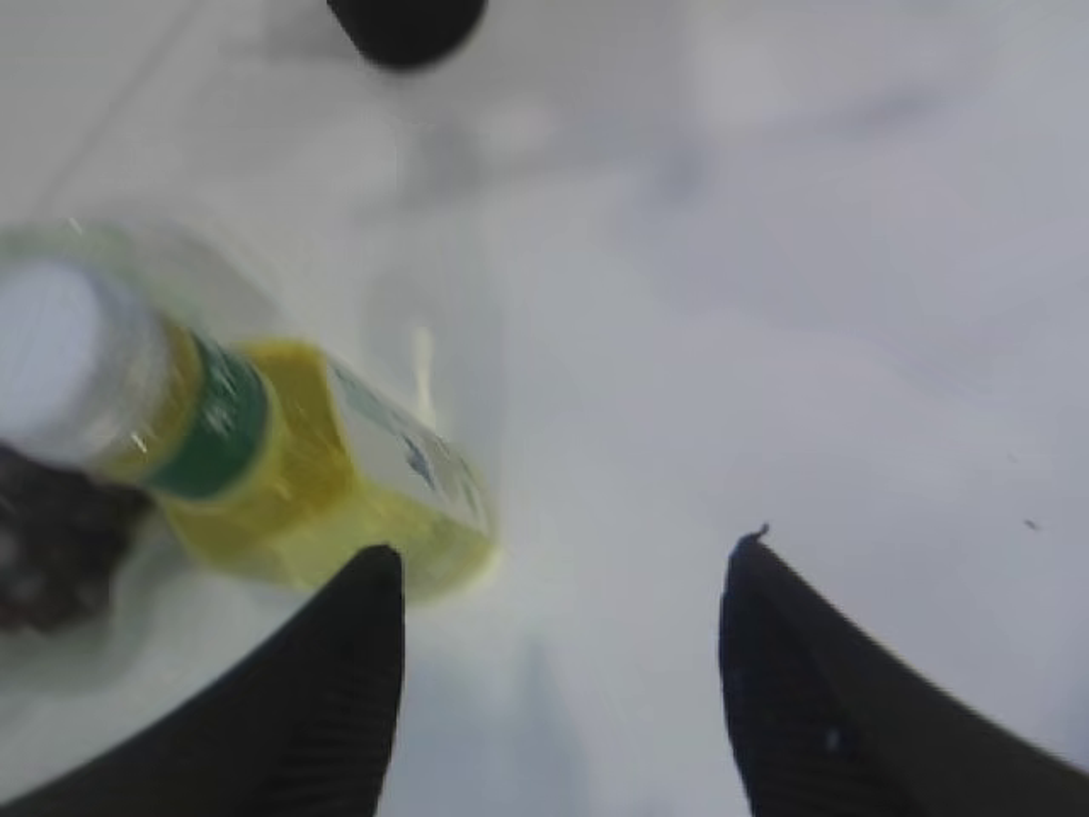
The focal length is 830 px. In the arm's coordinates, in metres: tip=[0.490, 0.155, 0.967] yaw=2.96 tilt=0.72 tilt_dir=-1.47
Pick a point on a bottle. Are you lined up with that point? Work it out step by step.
Bottle: pixel (281, 467)
Spot straight below the gripper: (681, 636)
Error right in the image: about -0.094 m
Error up in the image: about 0.041 m
Image right, in the arm's axes = (cos(yaw), sin(yaw)) = (cos(2.96), sin(2.96)) = (-0.984, 0.181)
Image up, in the arm's axes = (-sin(yaw), cos(yaw)) = (-0.181, -0.984)
Move = error right * image right + error up * image up = -0.094 * (-0.984, 0.181) + 0.041 * (-0.181, -0.984) = (0.085, -0.057) m
Target = tip + move = (0.490, 0.155) + (0.085, -0.057) = (0.575, 0.098) m
Distance to move = sqrt(0.085^2 + (-0.057)^2) = 0.102 m
Lined up (within 0.02 m)? 0.102 >= 0.02, so no
